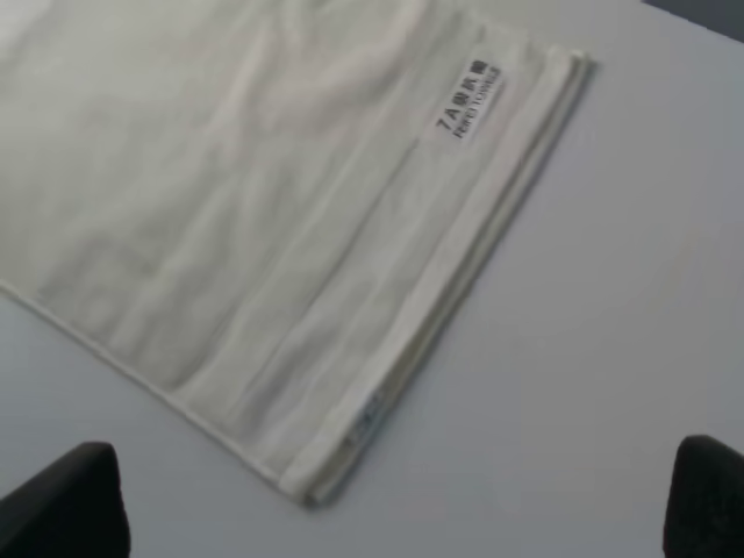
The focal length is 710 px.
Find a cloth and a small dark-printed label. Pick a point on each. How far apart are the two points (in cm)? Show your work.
Cloth: pixel (259, 194), depth ≈ 46.8 cm
Small dark-printed label: pixel (479, 86), depth ≈ 49.0 cm
Offset across the image ≈ 16.7 cm
Depth offset = 49.0 - 46.8 = 2.2 cm
Straight-line distance = sqrt(offset across the image^2 + depth offset^2) = sqrt(16.7^2 + 2.2^2) = 16.8 cm
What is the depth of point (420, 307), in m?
0.434
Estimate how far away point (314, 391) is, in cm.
42.4
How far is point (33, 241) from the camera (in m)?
0.468
